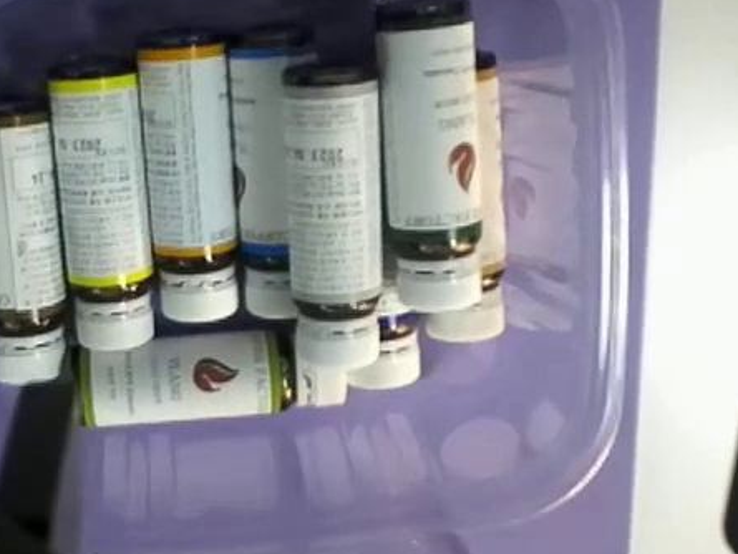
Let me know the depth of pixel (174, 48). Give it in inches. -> 12.2 in
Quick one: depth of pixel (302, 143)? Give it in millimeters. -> 304 mm
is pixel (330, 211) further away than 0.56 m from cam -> no
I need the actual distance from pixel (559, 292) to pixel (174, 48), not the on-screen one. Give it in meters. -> 0.134 m
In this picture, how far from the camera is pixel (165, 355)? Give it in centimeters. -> 33.5 cm
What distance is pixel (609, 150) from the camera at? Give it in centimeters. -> 35.8 cm
